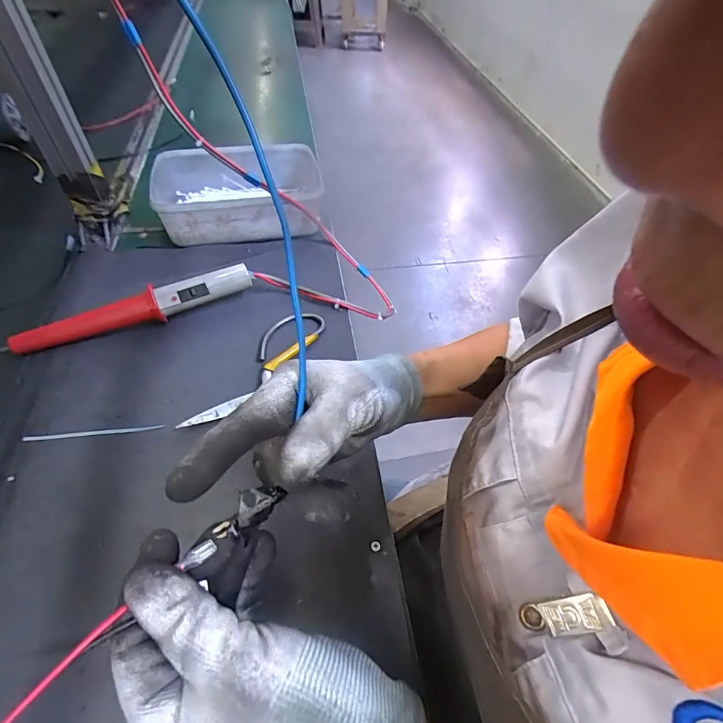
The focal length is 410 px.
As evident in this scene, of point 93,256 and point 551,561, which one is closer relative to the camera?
point 551,561

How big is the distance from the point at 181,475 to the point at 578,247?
241 mm

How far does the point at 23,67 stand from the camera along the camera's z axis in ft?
1.415

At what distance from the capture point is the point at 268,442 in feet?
0.767

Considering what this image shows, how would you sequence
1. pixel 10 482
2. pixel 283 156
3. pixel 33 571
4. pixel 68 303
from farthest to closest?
1. pixel 283 156
2. pixel 68 303
3. pixel 10 482
4. pixel 33 571

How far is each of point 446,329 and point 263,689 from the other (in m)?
1.411

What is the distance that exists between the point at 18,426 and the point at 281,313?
273 millimetres

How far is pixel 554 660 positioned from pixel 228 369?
1.210 ft

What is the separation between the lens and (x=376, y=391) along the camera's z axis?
256 millimetres

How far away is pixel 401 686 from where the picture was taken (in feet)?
0.638

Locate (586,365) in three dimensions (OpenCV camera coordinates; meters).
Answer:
(0.109, 0.002, 0.200)

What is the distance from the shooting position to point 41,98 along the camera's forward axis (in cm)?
45.4

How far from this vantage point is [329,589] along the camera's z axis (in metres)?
0.311

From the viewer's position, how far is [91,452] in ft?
1.221

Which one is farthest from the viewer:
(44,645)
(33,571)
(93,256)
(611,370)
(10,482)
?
(93,256)

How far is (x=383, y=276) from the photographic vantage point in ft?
5.364

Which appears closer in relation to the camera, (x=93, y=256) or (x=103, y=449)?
(x=103, y=449)

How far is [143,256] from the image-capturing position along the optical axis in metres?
0.554

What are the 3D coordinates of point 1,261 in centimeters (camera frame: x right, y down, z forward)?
(-48.8, -13.6, 55.8)

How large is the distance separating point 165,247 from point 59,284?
134 millimetres

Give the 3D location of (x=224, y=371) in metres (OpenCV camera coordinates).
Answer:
(-0.144, 0.011, 0.434)

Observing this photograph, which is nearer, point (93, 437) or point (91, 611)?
point (91, 611)

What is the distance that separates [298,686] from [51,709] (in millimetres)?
213
